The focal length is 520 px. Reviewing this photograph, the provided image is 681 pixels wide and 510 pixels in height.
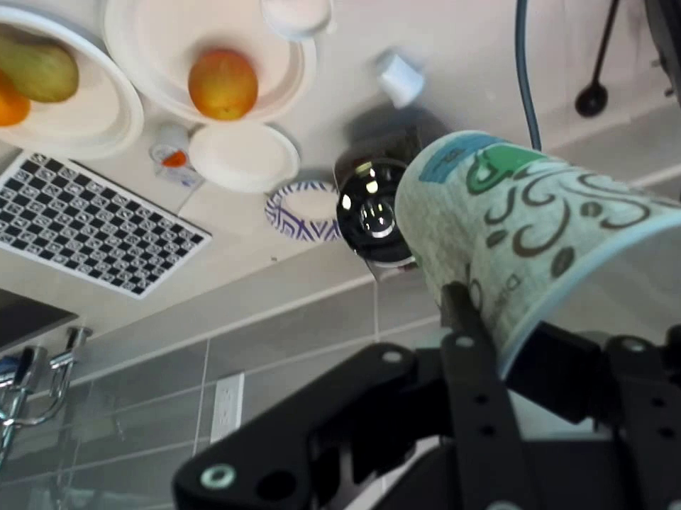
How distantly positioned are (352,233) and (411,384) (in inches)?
20.20

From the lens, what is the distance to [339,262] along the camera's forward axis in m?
0.891

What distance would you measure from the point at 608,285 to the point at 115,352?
1.172 m

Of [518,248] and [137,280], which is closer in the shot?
[518,248]

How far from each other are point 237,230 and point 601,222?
2.730ft

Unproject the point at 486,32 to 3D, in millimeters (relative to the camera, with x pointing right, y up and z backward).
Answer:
(171, 261, -598)

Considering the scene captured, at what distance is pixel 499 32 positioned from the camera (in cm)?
60.0

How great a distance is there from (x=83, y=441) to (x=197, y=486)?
1.220 meters

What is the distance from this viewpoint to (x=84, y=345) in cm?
125.9

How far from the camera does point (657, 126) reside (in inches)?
26.46

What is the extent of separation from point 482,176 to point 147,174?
0.730 m

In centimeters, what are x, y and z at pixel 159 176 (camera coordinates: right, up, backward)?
(-27.0, 11.8, -80.7)

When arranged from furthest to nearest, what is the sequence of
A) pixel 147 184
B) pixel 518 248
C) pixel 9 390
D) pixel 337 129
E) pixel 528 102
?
pixel 9 390, pixel 147 184, pixel 337 129, pixel 528 102, pixel 518 248

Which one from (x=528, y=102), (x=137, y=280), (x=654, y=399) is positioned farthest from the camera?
(x=137, y=280)

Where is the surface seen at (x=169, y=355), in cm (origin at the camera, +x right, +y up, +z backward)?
(-33.9, -20.2, -106.6)

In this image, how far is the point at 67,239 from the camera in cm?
87.3

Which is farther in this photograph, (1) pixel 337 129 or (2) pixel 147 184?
(2) pixel 147 184

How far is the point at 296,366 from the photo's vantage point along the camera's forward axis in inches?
33.88

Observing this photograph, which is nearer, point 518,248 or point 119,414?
point 518,248

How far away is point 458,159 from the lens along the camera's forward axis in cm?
18.4

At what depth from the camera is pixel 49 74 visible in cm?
59.0

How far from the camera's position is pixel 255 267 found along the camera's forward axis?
3.325 ft

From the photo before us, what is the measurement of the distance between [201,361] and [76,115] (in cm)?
49.0
